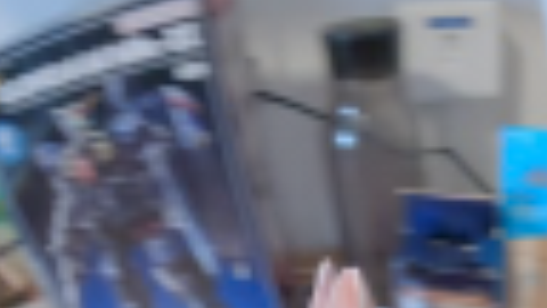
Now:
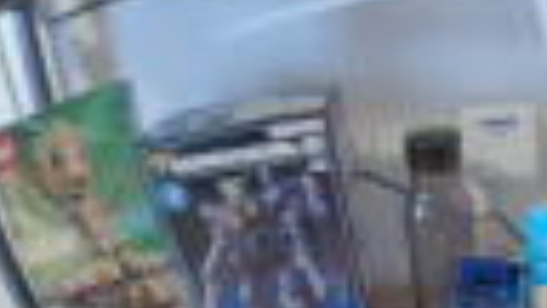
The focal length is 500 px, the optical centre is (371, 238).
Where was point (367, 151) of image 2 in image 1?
[272, 68]
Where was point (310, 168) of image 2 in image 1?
[177, 75]
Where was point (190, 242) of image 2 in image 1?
[33, 204]
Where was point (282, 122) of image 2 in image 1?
[136, 10]
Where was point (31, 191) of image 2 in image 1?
out of view
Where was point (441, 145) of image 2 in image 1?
[372, 36]
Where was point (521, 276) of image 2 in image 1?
[494, 225]
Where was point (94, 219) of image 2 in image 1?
out of view
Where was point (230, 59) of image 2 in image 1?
out of view
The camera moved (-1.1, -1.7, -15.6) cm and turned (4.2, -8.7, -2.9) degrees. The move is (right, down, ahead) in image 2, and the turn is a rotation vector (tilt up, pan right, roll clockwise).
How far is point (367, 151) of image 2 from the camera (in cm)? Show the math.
Same point in image 1: (272, 68)
Lens distortion: too large to triangulate
Depth by eye ~ 62.2 cm
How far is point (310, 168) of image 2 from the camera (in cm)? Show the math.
Same point in image 1: (177, 75)
Lens distortion: too large to triangulate
Depth by eye ~ 44.1 cm
